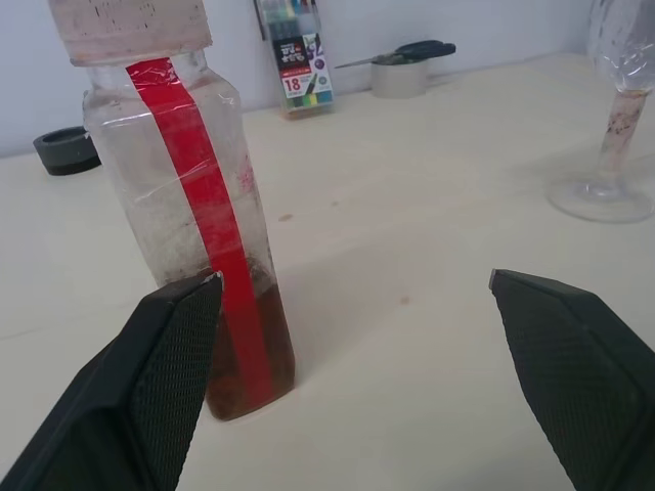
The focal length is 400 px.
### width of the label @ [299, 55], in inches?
2.3 inches

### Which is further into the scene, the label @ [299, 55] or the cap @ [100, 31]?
The label

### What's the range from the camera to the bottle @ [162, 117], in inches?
4.3 inches

